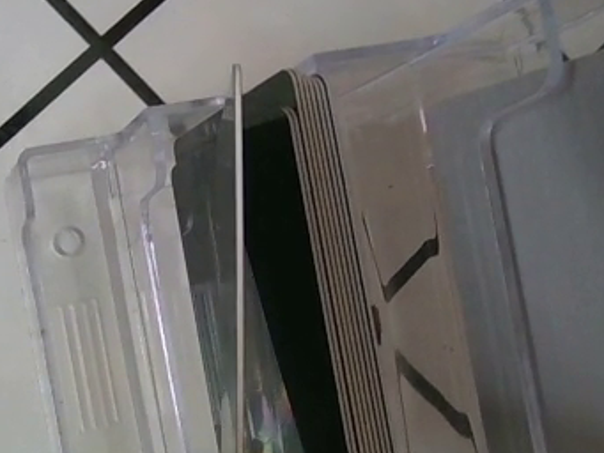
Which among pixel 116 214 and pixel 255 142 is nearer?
pixel 255 142

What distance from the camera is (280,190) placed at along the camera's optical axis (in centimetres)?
11.4

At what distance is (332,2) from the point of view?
195 millimetres

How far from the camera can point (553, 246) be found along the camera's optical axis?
0.110 m

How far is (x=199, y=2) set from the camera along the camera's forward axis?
0.183m

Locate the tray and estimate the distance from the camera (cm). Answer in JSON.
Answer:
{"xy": [92, 269], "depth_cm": 16.7}

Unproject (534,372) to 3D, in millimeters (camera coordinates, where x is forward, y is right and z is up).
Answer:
(114, 36, -23)

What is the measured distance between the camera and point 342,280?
10.8 cm

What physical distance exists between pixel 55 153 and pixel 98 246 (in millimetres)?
26

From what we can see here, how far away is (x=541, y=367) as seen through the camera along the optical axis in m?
0.113

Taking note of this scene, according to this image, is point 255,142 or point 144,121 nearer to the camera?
point 255,142

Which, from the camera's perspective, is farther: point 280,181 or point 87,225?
point 87,225

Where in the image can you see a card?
(238, 287)

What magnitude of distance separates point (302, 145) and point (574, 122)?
4.1cm

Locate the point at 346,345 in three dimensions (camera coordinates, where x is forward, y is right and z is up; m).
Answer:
(0.107, 0.007, -0.018)

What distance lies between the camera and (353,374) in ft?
0.351

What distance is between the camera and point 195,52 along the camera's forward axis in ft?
0.597

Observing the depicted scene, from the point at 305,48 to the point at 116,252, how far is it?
75 mm
